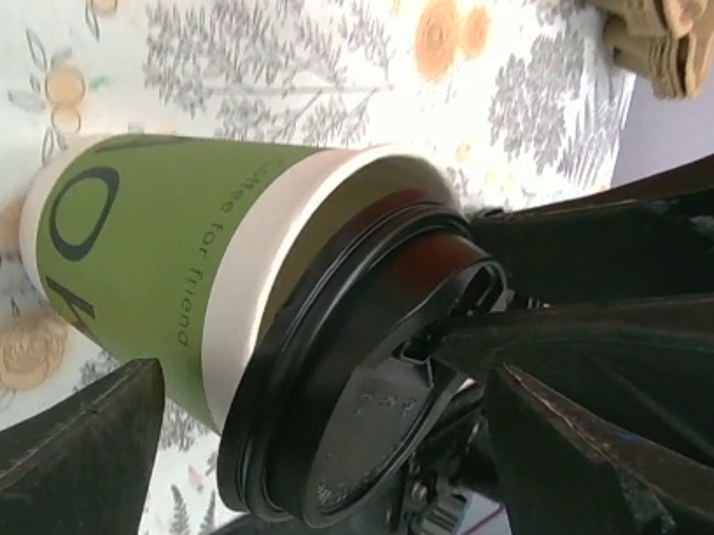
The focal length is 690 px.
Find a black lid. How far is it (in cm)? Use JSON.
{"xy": [342, 387], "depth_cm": 13.7}
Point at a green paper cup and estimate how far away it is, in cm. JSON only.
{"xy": [167, 245], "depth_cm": 15.3}
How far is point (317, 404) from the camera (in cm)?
13.7
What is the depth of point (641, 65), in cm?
54.4
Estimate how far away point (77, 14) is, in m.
0.199
